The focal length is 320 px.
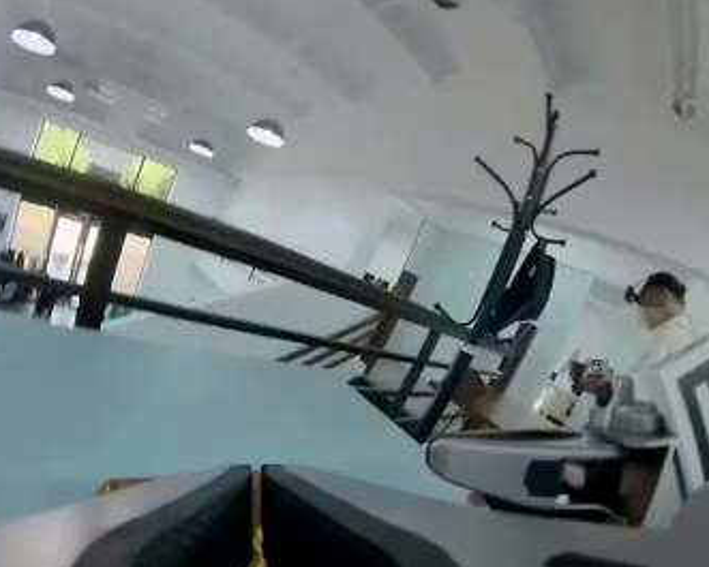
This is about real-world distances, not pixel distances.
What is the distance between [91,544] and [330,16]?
411.3cm

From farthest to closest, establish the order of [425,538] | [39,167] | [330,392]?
1. [330,392]
2. [39,167]
3. [425,538]

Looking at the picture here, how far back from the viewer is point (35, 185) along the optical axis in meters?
0.40

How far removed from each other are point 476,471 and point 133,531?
17.3cm

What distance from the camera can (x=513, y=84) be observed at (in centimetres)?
305.4

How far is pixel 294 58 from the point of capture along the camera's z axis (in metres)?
3.76

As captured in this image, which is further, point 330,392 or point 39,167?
point 330,392

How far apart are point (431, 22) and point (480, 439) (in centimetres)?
371.2

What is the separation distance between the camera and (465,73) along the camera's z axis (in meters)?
3.29

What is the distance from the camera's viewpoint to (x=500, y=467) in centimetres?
16.2

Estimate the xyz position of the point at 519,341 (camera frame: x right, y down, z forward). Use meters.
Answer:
(1.282, 0.422, 2.506)

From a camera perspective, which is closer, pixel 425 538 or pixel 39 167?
pixel 425 538

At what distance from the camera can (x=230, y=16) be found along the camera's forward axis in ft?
10.15

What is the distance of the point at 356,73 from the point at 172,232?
410.8 cm

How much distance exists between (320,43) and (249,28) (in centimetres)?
90.8

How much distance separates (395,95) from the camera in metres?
4.02

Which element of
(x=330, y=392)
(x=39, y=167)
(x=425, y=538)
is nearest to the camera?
(x=425, y=538)

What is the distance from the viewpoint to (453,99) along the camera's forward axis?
3490 millimetres

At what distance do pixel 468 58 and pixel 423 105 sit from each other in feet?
2.60

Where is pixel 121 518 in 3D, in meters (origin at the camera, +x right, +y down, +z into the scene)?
(-0.054, 0.061, 0.054)

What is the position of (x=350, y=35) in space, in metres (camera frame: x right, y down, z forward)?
(0.118, -2.731, 3.193)

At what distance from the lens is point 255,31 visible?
3326mm
